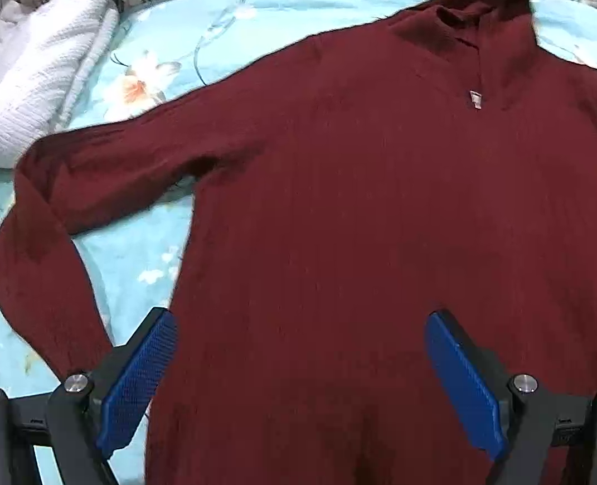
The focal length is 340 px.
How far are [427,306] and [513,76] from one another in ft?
0.880

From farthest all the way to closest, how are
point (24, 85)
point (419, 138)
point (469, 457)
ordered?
point (24, 85), point (419, 138), point (469, 457)

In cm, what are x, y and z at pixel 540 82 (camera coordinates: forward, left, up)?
(27.2, -25.5, 16.4)

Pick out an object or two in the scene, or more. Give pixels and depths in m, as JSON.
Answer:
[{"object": "folded white knit", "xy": [18, 111], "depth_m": 0.276}, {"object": "dark red hooded sweater", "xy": [391, 233], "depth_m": 0.195}]

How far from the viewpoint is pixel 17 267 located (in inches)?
8.13

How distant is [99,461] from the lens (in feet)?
0.162

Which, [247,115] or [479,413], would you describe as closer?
[479,413]

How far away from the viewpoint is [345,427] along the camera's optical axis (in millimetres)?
145

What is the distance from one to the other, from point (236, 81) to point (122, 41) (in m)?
0.234

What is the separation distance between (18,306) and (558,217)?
1.287ft

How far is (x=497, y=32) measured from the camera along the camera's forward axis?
29.2cm

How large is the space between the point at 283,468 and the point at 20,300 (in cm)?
21.6

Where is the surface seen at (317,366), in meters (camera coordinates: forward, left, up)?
(0.161, -0.009, -0.060)

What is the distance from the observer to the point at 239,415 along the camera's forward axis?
0.152 meters

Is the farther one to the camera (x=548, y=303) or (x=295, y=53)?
(x=295, y=53)

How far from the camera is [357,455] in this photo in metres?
0.139

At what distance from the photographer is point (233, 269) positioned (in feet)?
0.630

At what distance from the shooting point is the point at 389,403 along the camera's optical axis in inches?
5.84
